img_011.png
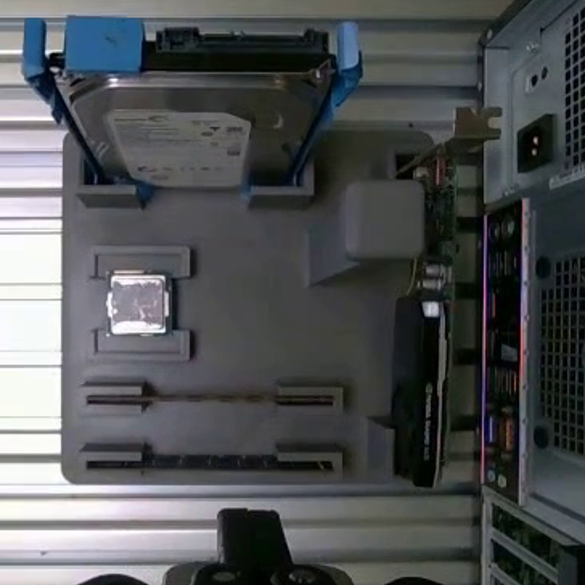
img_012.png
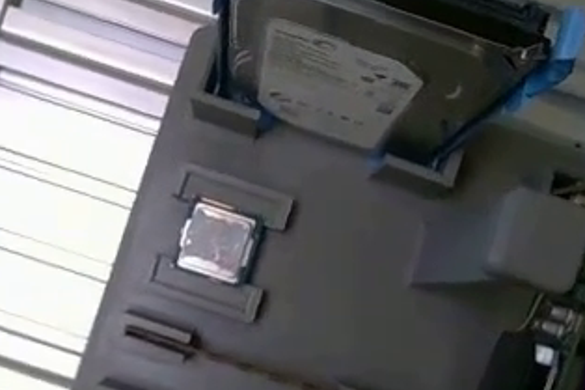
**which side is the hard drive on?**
right

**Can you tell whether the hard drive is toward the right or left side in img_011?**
left

